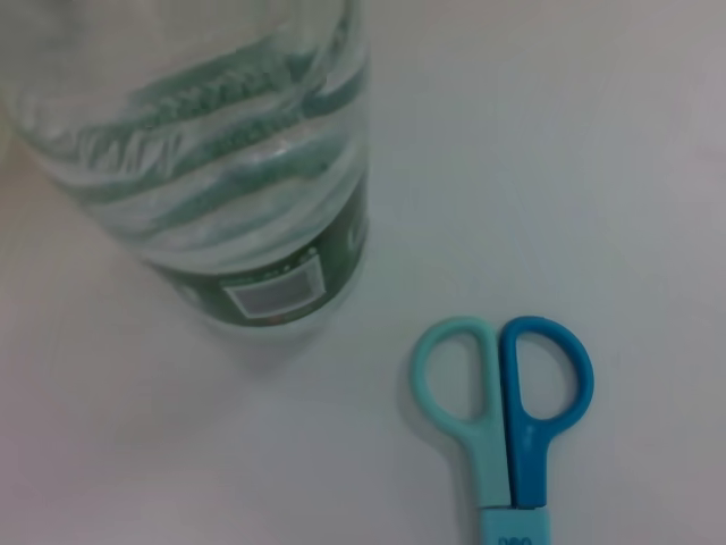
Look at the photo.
- What's the camera's distance to the spot at [359, 281]?
- 21.9 cm
- I'd like the distance from the camera to the spot at [49, 216].
- 22.8 cm
- From the camera's viewpoint, is the spot at [27, 72] closer in than the spot at [415, 263]?
- yep
- Please report the distance between the lens and the spot at [425, 250].
- 22.2 cm
- Range to the spot at [570, 348]?
- 20.9 cm
- Measure the spot at [477, 390] to the spot at [27, 72], straight line.
- 15.3 cm
- Quick one: depth of the spot at [477, 390]?
- 21.0 cm
